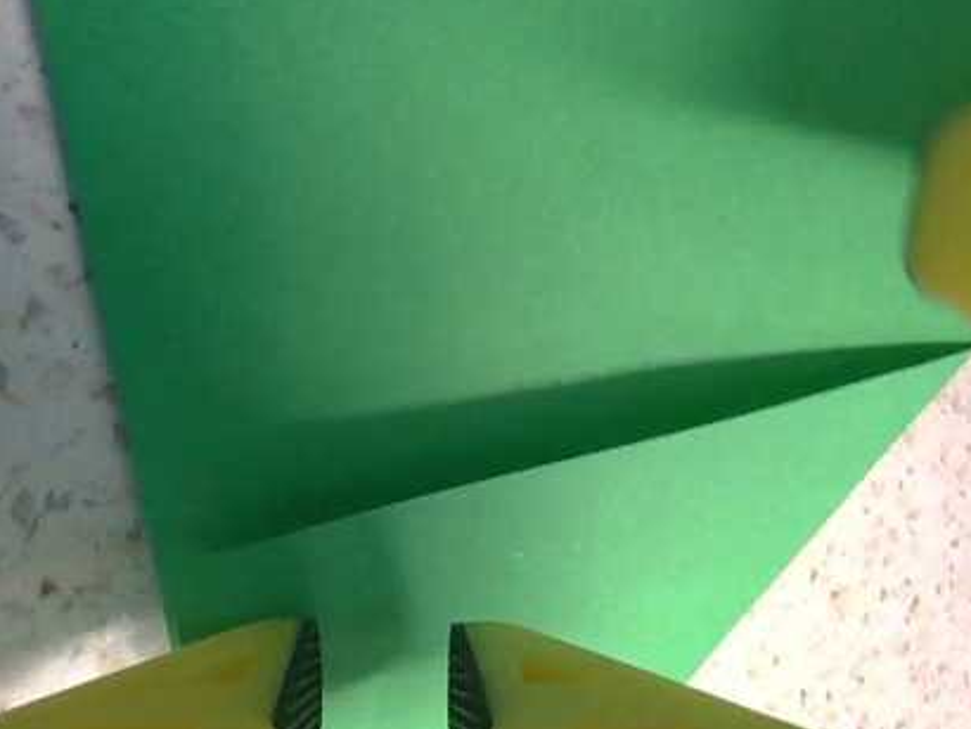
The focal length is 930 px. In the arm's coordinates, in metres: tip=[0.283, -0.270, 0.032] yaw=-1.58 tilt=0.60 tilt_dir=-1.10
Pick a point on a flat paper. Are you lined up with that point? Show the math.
Flat paper: at (515, 117)
Spot straight below the gripper: (299, 585)
Offset right in the picture: about 0.030 m
Offset up in the picture: about 0.054 m
Picture right, in the arm's axes = (cos(yaw), sin(yaw)) = (cos(-1.58), sin(-1.58)) = (-0.009, -1.000)
Picture up, in the arm's axes = (-sin(yaw), cos(yaw)) = (1.000, -0.009)
Move = offset right * picture right + offset up * picture up = 0.030 * (-0.009, -1.000) + 0.054 * (1.000, -0.009) = (0.054, -0.030) m
New position = tip + move = (0.283, -0.270) + (0.054, -0.030) = (0.337, -0.300) m
Length of the move = sqrt(0.054^2 + (-0.030)^2) = 0.062 m
Lined up (within 0.02 m)? 0.062 >= 0.02, so no
